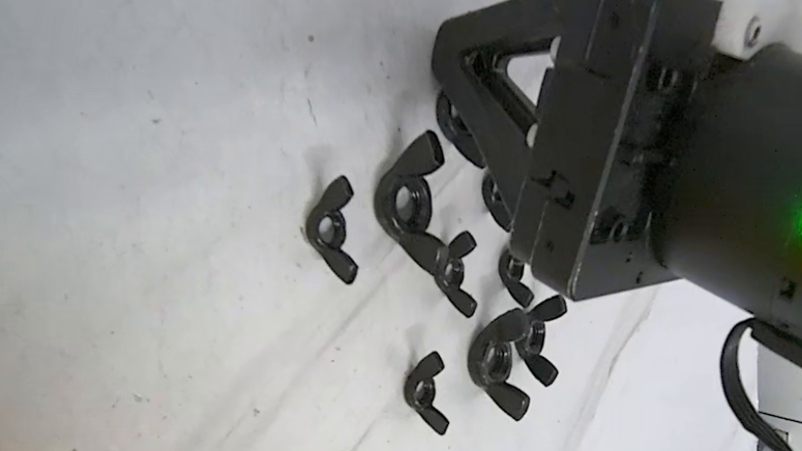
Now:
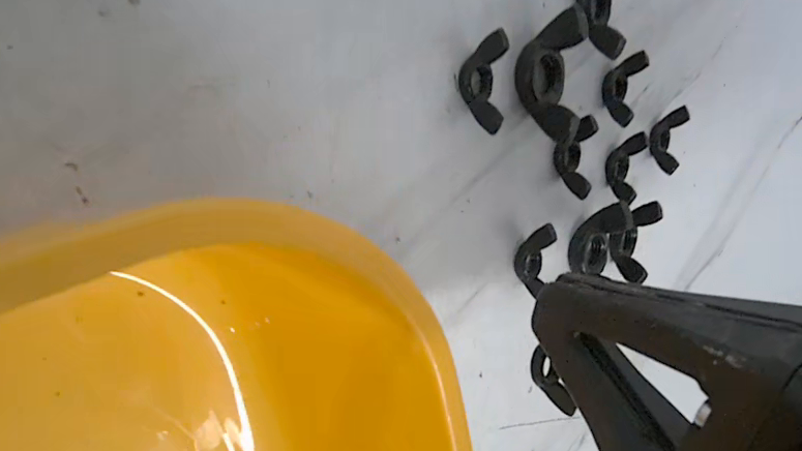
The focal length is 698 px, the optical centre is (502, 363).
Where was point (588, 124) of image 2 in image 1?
[464, 242]
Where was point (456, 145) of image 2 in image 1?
[315, 297]
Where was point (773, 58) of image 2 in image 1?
hidden
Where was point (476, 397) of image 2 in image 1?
out of view
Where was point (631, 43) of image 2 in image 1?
hidden
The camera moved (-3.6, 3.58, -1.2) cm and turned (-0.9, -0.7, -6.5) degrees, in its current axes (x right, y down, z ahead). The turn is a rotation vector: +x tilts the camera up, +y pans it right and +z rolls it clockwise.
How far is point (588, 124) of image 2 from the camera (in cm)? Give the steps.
Same point in image 1: (464, 242)
Lens distortion: small, but non-square pixels can throw off triangulation
Depth ≈ 25.3 cm
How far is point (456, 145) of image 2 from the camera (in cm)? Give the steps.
Same point in image 1: (315, 297)
Lens distortion: small, but non-square pixels can throw off triangulation
Depth ≈ 22.0 cm
